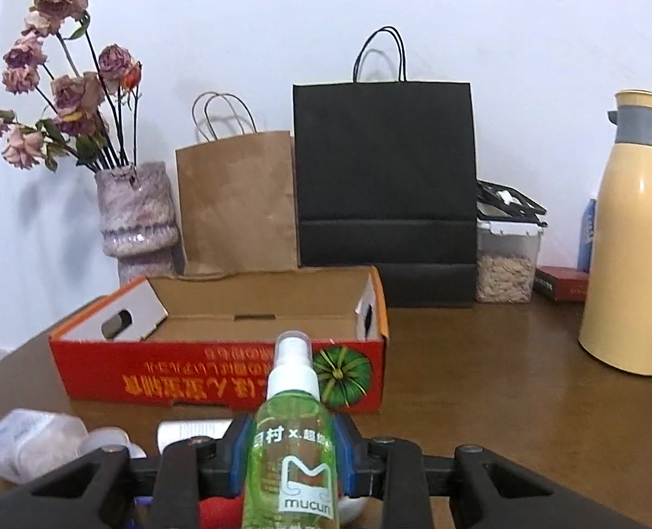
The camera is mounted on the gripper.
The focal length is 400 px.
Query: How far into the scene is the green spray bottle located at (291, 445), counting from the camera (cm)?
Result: 10.6
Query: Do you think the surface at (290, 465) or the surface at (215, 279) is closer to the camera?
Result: surface at (290, 465)
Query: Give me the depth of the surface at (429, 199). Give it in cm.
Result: 53.7
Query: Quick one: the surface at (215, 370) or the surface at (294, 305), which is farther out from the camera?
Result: surface at (294, 305)
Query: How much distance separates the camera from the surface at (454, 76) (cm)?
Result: 59.6
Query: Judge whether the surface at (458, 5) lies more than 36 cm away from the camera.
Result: yes
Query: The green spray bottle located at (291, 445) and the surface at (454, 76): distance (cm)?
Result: 65.4
